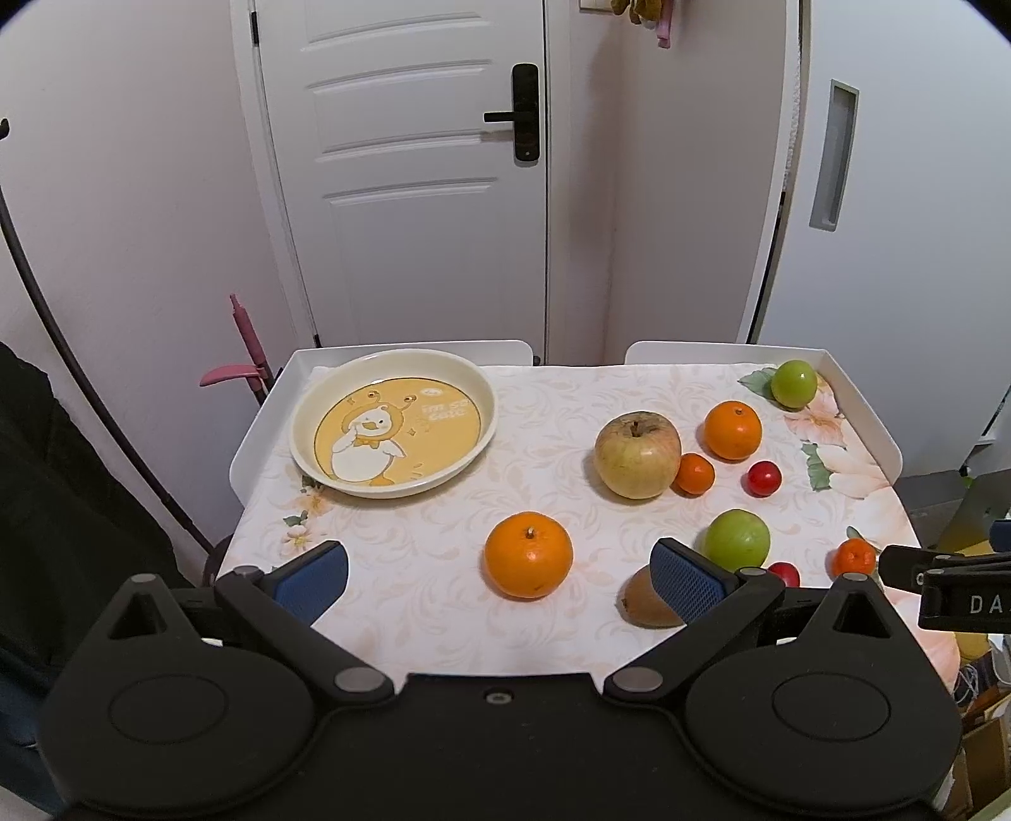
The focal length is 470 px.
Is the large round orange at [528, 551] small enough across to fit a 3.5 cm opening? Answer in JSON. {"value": false}
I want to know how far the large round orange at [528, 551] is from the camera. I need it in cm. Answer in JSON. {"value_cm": 29.6}
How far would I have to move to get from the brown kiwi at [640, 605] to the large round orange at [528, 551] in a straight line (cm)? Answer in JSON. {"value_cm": 8.3}
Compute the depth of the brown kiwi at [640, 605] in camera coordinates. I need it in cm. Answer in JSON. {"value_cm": 28.6}
